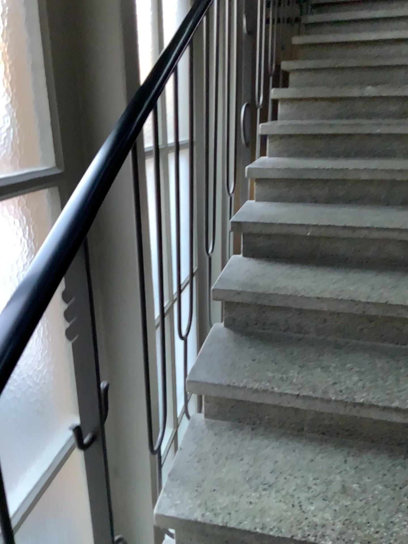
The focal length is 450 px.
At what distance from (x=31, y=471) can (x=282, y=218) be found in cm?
122

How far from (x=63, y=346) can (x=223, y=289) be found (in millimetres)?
616

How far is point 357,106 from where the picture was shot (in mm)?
2381

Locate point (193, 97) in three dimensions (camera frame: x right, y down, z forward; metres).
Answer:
(-0.03, -0.49, 1.30)

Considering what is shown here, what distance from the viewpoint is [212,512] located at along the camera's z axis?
107 cm

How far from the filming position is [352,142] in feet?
7.19

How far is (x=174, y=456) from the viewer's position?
1.25m

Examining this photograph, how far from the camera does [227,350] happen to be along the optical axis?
146cm

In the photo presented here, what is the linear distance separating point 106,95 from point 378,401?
3.84ft

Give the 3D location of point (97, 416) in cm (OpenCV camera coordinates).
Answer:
(-18, 25, 76)

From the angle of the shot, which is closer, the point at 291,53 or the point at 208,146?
the point at 208,146

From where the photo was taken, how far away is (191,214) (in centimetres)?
143

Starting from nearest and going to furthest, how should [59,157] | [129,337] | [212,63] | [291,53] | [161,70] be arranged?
[161,70]
[59,157]
[212,63]
[129,337]
[291,53]

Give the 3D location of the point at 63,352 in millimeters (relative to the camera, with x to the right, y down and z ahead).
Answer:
(-508, 316, 1630)

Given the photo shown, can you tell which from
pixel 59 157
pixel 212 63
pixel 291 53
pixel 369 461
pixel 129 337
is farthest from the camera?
pixel 291 53

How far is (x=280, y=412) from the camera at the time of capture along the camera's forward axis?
133 centimetres

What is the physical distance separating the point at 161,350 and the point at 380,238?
3.17ft

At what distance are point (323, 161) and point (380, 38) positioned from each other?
4.58 feet

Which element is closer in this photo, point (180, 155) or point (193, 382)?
point (180, 155)

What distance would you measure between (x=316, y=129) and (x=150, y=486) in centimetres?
178

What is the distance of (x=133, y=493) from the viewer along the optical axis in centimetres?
182

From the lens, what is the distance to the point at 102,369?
5.50 feet

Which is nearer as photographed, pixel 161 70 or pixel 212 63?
pixel 161 70
